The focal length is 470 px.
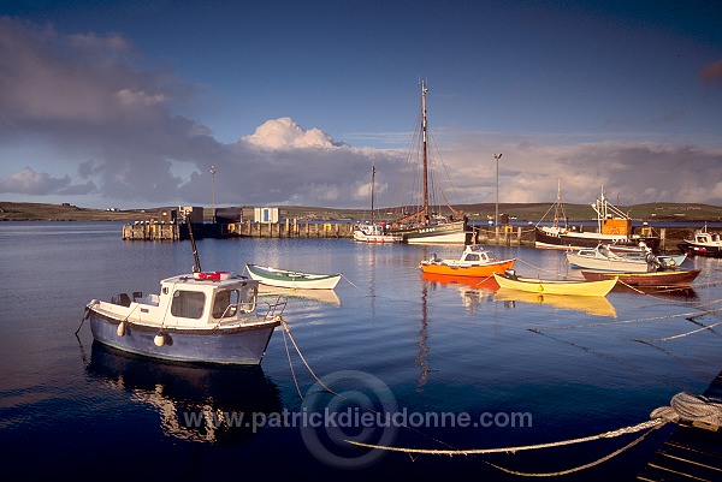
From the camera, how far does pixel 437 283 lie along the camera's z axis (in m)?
44.3

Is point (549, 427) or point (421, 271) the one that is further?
point (421, 271)

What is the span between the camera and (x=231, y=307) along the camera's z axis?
19609 millimetres

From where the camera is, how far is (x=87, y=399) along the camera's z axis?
16641 mm

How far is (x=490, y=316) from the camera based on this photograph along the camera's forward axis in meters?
29.5

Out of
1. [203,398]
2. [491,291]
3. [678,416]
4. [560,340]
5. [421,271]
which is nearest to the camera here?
[678,416]

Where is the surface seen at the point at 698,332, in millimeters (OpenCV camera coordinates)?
(18398, 4985, 25797)

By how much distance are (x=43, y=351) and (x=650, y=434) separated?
2472 centimetres

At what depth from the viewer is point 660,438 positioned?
1354cm

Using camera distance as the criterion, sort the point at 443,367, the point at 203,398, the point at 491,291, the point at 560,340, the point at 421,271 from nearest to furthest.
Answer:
the point at 203,398
the point at 443,367
the point at 560,340
the point at 491,291
the point at 421,271

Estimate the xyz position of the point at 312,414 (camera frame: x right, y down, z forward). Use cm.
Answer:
(-157, 558, 1523)

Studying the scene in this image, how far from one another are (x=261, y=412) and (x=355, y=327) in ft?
37.8

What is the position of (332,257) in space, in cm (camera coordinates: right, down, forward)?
(-415, 247, 6944)

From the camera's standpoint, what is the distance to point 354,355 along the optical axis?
2120 centimetres

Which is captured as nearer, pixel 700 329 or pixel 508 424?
pixel 508 424

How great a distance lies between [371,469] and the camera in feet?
40.0

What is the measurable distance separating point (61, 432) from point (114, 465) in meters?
3.06

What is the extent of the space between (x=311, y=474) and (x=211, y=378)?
310 inches

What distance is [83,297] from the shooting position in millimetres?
36500

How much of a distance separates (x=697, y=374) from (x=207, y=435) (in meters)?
18.5

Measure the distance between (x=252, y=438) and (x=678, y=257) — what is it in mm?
50329

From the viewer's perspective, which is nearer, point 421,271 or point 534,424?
point 534,424

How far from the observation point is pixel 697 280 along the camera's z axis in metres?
45.1
